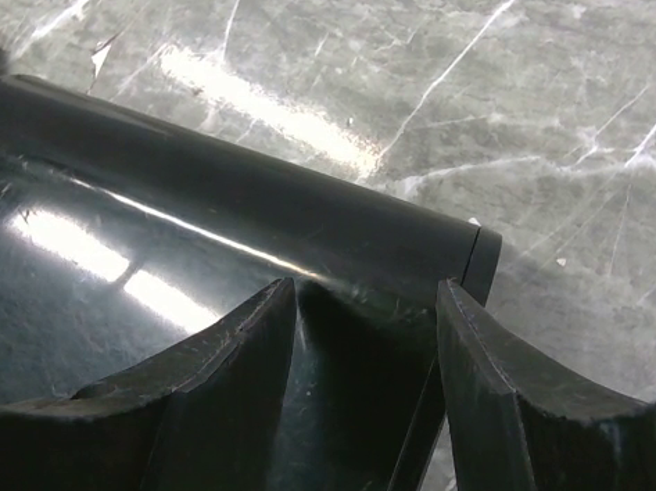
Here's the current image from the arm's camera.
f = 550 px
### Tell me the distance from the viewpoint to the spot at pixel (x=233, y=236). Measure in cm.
16.5 cm

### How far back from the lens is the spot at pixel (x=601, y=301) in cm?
30.9 cm

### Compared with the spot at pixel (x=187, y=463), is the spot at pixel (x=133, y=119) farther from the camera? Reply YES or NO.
YES

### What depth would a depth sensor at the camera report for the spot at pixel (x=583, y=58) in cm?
30.6 cm

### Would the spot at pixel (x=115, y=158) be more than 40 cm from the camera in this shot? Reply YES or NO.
NO

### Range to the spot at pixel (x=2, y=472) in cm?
4.6 cm

